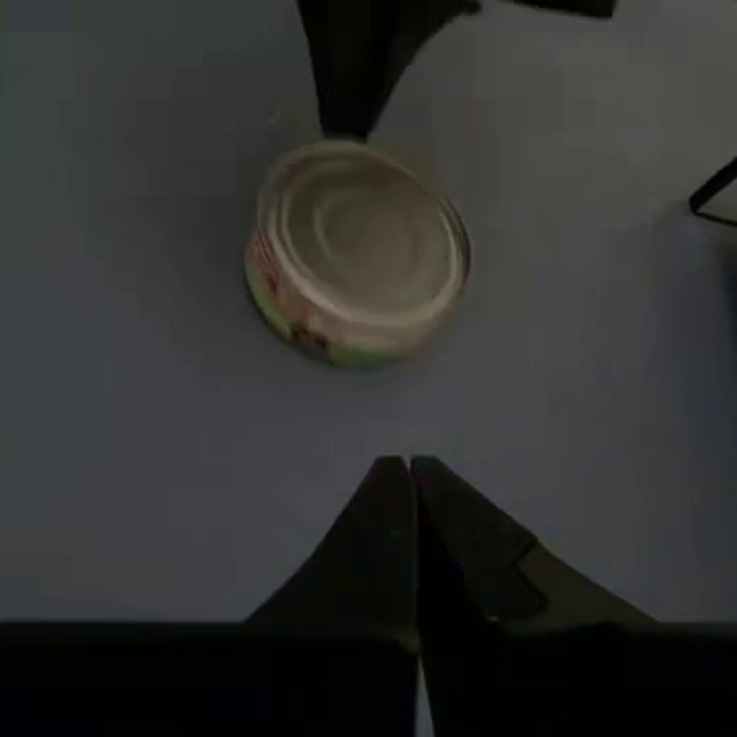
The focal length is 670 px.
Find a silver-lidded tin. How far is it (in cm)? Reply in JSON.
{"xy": [359, 252], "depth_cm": 24.2}
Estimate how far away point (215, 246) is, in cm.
26.0
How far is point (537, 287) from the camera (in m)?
0.309
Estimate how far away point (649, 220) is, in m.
0.358
